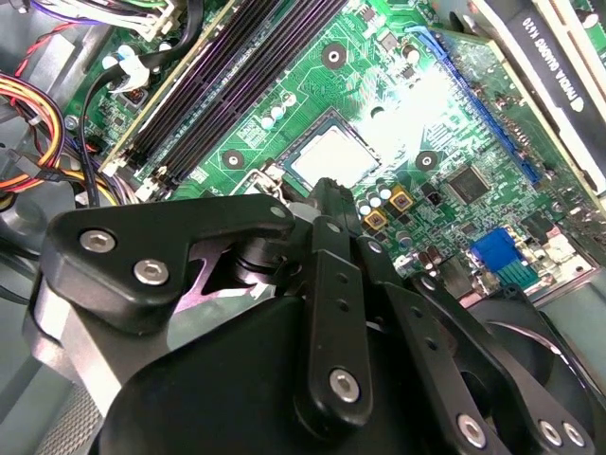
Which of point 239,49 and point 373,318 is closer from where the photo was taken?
point 373,318

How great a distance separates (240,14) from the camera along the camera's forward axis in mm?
163

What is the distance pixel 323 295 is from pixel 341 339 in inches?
0.50

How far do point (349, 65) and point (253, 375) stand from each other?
15.7 cm

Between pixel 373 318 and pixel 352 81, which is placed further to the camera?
pixel 352 81

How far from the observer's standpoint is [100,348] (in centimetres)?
6.6

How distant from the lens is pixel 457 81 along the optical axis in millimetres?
180

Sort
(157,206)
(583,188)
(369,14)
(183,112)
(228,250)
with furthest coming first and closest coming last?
(183,112) → (369,14) → (583,188) → (228,250) → (157,206)

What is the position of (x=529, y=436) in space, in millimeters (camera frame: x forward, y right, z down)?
(78, 48, 44)

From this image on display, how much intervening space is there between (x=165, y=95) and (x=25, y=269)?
0.573 feet

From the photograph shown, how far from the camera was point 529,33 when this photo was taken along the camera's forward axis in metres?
0.108

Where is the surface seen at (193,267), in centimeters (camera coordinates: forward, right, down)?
(9.7, -2.8, 1.1)

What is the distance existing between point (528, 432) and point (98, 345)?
0.288 feet

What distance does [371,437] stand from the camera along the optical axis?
6.5 cm

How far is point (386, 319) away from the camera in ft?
0.306

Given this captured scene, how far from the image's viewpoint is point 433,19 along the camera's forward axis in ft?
0.552

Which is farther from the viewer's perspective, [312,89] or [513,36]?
[312,89]

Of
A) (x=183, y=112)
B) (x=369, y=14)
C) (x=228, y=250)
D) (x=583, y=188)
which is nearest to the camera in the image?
(x=228, y=250)

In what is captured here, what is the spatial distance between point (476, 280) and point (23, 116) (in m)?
0.259

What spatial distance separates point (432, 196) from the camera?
211 mm

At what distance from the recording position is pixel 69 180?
0.199m

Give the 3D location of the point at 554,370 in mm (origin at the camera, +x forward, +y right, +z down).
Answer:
(154, 105, 60)

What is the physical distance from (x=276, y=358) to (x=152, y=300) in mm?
25
